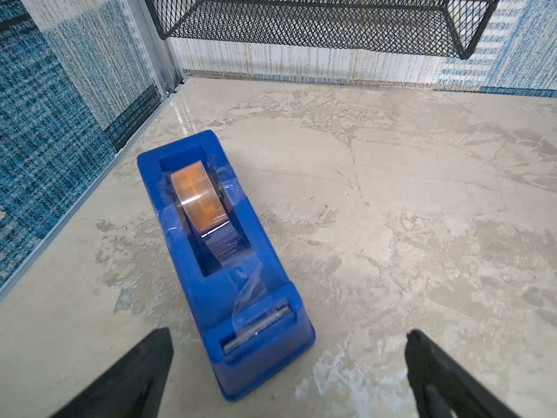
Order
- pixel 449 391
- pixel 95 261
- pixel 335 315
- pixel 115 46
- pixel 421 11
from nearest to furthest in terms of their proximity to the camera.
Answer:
1. pixel 449 391
2. pixel 335 315
3. pixel 95 261
4. pixel 421 11
5. pixel 115 46

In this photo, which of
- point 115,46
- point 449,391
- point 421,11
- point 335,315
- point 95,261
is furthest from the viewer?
point 115,46

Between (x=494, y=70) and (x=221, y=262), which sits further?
(x=494, y=70)

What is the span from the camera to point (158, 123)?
0.33m

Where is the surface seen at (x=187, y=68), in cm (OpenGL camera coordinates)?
(-15.5, 22.6, -42.2)

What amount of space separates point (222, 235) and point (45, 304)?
0.15 m

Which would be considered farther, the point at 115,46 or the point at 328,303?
the point at 115,46

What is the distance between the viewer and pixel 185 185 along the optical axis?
15.5cm

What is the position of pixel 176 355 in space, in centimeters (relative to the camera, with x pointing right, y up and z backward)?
(-6.5, -8.8, -16.1)

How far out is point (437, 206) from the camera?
0.721 feet

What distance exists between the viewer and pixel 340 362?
0.15 meters

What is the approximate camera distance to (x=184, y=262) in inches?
5.55

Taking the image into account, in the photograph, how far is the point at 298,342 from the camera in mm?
144

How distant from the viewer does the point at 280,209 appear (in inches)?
8.98

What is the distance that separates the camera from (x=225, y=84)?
15.24 inches

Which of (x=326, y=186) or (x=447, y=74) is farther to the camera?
(x=447, y=74)

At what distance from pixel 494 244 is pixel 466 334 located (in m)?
0.08

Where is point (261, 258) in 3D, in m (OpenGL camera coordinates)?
(-0.010, -0.026, -0.140)

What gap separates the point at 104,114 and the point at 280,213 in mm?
287

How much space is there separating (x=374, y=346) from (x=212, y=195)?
137mm

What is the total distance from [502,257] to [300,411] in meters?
0.19

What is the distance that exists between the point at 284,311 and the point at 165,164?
0.434 feet

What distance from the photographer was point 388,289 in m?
0.18
